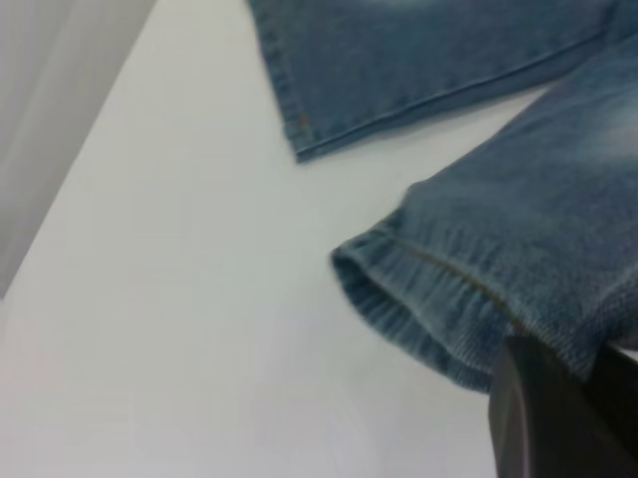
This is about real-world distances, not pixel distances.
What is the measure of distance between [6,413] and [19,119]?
24.3cm

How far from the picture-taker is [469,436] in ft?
1.04

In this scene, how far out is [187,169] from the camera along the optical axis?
43.9 centimetres

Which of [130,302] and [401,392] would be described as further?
[130,302]

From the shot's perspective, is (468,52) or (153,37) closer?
(468,52)

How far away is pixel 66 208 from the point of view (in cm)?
50.2

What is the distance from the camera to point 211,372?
0.41 m

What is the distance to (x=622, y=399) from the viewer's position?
10.1cm

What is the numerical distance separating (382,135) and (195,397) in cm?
21.2

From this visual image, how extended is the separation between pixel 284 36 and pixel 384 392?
0.771 feet

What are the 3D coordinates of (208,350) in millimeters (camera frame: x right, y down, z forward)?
(-79, 70, 411)

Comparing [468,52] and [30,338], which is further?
[30,338]

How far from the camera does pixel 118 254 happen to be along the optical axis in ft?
1.53

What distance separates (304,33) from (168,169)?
0.14 meters

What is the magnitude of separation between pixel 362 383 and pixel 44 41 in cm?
37.6

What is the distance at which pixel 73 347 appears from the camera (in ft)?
1.57

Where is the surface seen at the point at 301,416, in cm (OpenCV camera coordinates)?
(-1.5, 10.3, 36.9)

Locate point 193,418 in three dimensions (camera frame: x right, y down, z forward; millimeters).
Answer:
(-88, 115, 411)

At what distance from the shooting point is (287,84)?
0.40 m

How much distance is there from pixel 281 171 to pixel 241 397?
148 millimetres

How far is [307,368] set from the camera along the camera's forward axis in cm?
37.1
